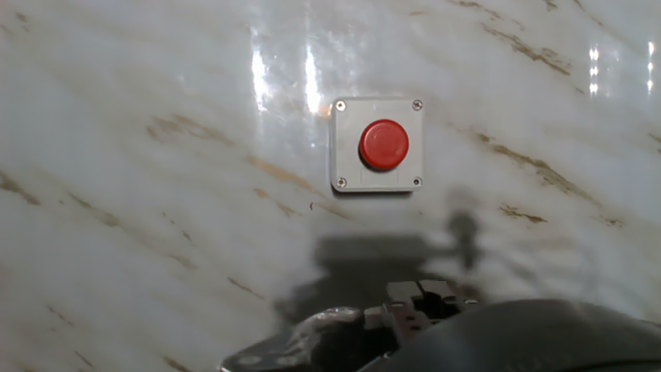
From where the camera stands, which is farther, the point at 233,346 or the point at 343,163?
the point at 233,346

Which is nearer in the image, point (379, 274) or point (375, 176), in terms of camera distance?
point (375, 176)

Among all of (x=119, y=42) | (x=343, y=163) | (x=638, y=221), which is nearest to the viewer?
(x=343, y=163)

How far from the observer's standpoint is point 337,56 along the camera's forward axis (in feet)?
1.36

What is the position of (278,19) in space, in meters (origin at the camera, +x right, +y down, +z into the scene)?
(-0.052, -0.149, 0.411)

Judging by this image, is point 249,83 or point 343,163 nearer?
point 343,163

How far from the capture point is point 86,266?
418mm

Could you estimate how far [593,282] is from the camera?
0.44m

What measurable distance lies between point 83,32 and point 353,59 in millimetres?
234

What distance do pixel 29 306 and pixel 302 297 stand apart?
0.793ft

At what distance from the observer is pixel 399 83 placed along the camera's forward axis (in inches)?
16.54

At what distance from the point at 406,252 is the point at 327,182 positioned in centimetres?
9.7

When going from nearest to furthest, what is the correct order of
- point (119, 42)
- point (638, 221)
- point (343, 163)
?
point (343, 163) < point (119, 42) < point (638, 221)

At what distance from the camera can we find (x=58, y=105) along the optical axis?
407 millimetres

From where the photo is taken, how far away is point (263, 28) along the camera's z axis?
41.1cm

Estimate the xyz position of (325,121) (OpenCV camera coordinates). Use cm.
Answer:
(-1.0, -6.1, 42.0)

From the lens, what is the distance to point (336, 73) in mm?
417

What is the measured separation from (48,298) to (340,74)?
1.073 feet

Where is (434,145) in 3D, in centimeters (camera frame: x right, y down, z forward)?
(8.8, -4.0, 42.6)

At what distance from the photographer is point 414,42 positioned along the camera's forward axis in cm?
41.8

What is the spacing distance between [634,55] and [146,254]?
1.569 feet

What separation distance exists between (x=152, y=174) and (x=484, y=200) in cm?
30.2

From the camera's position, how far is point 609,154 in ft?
1.42
